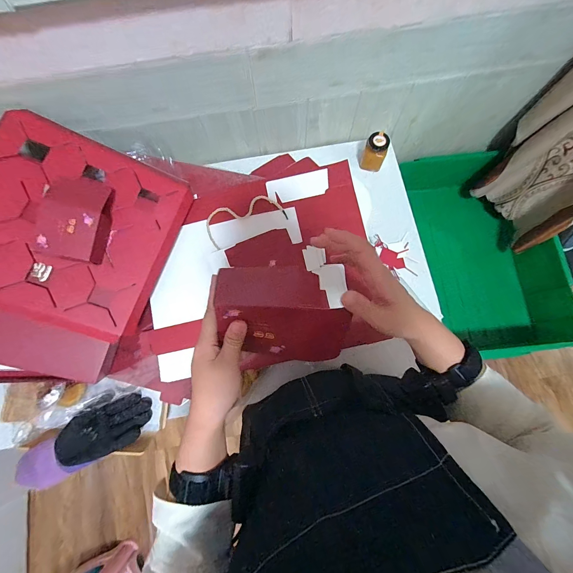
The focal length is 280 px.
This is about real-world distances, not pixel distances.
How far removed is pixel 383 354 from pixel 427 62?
61.0 cm

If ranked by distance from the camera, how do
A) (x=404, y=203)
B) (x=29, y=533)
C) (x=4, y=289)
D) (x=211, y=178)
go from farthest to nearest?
(x=29, y=533), (x=404, y=203), (x=211, y=178), (x=4, y=289)

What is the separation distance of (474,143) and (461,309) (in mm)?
495

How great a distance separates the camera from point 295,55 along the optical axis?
0.51 m

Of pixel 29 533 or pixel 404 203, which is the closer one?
pixel 404 203

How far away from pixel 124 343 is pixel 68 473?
0.24 metres

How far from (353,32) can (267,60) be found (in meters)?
0.15

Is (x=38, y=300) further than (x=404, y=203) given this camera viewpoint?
No

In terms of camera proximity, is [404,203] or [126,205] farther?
[404,203]

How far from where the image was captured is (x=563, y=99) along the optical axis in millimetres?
630

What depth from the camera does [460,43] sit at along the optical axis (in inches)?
21.37

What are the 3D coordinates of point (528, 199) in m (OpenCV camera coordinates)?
(0.697, -0.248, 0.798)

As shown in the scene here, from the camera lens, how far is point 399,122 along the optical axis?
70.4cm

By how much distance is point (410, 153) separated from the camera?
836mm

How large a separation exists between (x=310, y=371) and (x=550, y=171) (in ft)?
2.70

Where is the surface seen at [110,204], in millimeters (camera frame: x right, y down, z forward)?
(-325, -149, 520)

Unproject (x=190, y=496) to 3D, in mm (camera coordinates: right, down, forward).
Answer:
(-94, 207, 267)

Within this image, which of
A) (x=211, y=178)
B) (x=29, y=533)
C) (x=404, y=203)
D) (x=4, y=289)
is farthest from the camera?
(x=29, y=533)

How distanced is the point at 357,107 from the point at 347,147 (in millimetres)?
92

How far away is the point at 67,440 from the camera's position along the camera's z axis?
1.694ft

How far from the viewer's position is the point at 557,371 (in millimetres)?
1205

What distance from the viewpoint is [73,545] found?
1.10 meters

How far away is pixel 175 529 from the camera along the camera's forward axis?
257 millimetres
